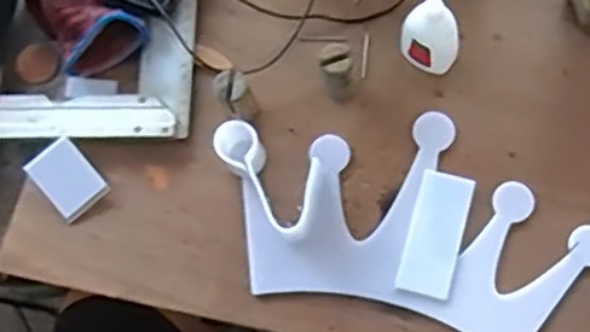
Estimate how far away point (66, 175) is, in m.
0.558
